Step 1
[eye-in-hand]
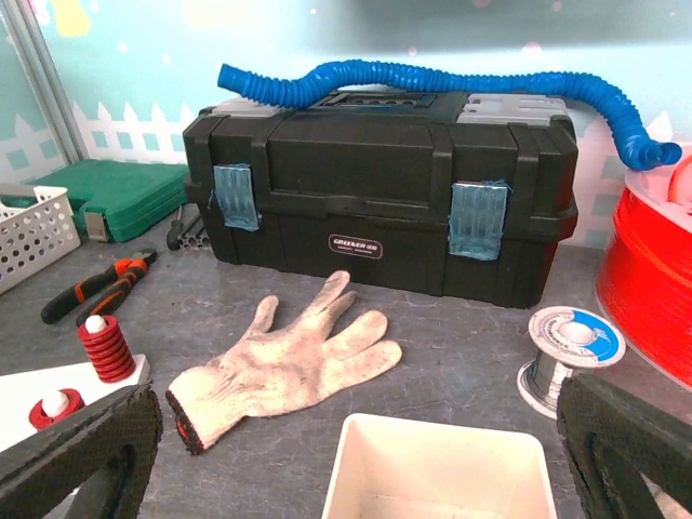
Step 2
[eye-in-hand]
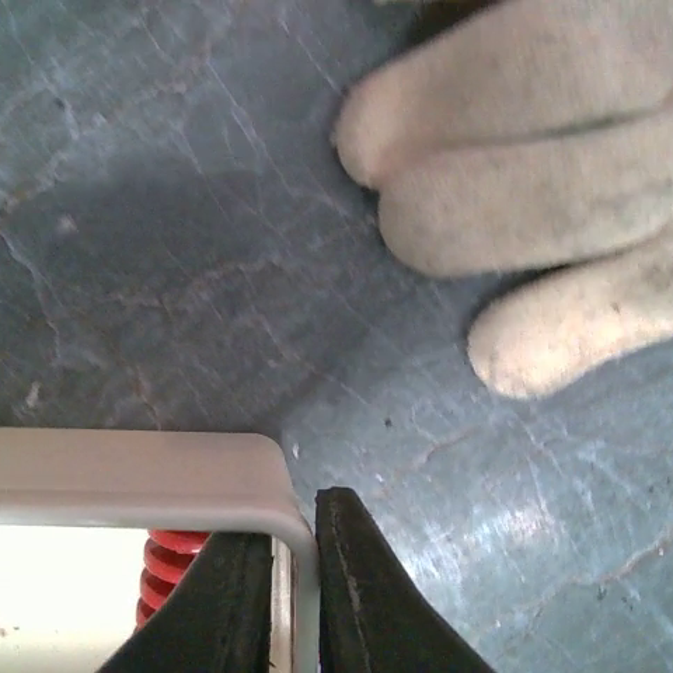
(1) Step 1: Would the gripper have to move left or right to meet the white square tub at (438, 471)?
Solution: I'd say right.
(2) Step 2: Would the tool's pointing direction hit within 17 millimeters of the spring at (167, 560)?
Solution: no
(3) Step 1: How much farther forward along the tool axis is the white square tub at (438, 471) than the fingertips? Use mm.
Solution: About 103 millimeters, forward only.
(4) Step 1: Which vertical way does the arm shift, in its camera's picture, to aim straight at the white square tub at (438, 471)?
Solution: It's down.
